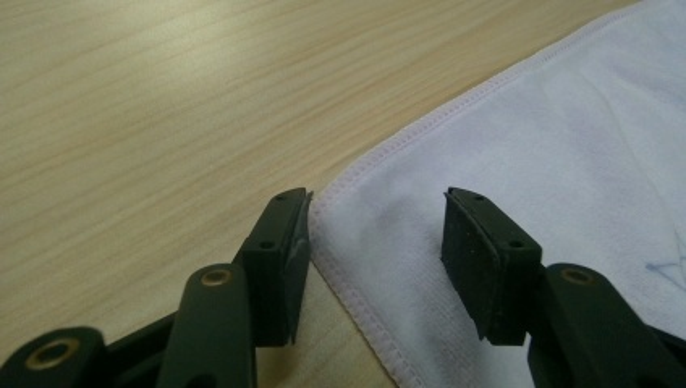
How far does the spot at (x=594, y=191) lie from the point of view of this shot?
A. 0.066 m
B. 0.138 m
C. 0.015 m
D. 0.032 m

B.

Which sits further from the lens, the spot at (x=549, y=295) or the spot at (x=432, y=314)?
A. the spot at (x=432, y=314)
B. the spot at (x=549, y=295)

A.

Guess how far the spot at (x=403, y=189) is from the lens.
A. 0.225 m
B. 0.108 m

B.

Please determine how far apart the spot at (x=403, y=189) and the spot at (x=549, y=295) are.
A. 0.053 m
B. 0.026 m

A.

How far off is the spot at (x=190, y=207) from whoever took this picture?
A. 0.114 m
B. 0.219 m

A.

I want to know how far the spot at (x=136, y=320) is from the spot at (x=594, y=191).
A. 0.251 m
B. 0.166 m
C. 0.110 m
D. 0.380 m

B.

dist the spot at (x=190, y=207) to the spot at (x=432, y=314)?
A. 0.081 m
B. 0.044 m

A.

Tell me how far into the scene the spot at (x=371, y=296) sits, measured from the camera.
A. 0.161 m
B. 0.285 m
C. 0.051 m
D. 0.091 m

D.

